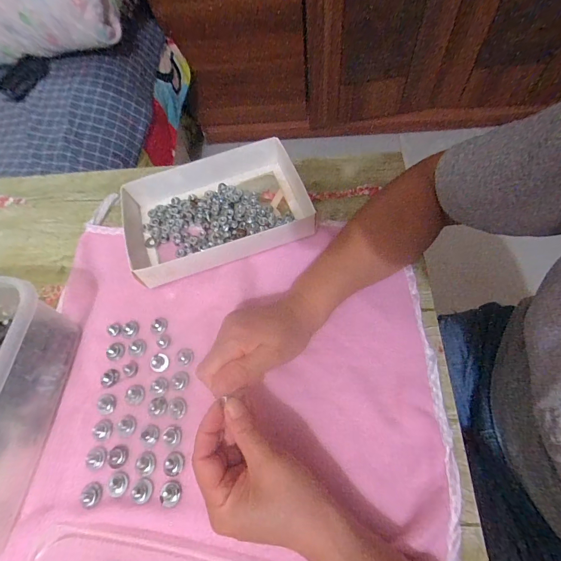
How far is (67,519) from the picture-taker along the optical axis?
0.893ft

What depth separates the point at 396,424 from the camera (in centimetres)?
28.1

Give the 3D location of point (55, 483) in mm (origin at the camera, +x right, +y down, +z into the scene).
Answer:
(-201, 181, 285)

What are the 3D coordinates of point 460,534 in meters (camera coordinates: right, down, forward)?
(0.137, 0.193, 0.243)

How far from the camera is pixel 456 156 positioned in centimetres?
30.8

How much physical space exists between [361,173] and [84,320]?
1.248 feet

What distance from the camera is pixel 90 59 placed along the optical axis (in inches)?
32.66

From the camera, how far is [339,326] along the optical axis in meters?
0.323

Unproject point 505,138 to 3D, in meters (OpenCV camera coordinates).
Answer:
(0.200, -0.127, 0.285)

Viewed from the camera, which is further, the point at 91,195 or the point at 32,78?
the point at 32,78

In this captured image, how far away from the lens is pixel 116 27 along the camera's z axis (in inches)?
30.53

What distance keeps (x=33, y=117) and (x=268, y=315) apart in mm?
842

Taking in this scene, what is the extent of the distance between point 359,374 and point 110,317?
274mm

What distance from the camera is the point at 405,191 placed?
1.082 feet

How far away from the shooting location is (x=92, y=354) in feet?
1.103

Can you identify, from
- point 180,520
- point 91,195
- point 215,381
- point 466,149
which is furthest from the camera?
point 91,195

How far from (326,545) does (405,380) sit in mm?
146

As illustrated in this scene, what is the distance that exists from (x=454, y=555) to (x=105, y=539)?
27.6 centimetres

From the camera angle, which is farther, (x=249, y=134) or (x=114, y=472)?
(x=249, y=134)

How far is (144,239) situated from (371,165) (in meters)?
0.308

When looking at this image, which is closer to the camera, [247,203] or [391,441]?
[391,441]

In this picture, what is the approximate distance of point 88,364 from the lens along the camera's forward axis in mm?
332

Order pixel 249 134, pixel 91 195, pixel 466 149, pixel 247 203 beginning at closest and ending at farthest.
pixel 466 149 < pixel 247 203 < pixel 91 195 < pixel 249 134
